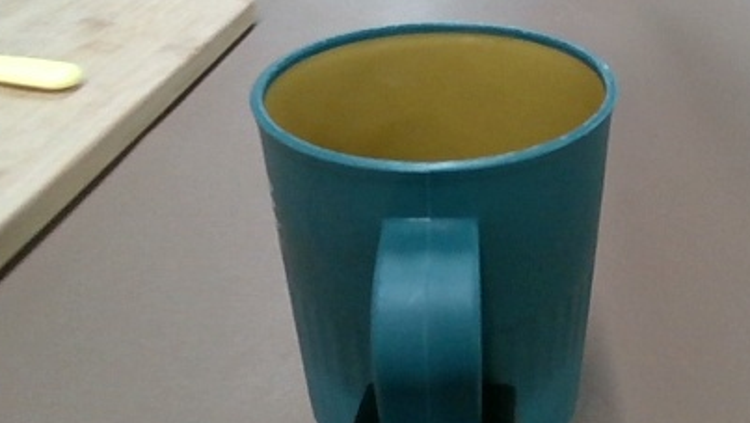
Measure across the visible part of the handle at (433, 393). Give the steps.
Actual span: about 1.8 cm
Edges: (376, 393), (481, 393)
Span in pixels = 481 - 376 = 105 px
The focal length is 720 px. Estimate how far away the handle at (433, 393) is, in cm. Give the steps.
Distance = focal length * actual span / span in pixels = 720 * 1.8 / 105 = 12.3 cm
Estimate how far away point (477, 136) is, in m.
0.202
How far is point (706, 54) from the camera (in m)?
0.539
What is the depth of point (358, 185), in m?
0.133
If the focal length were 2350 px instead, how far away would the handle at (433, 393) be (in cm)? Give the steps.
Distance = focal length * actual span / span in pixels = 2350 * 1.8 / 105 = 40.3 cm
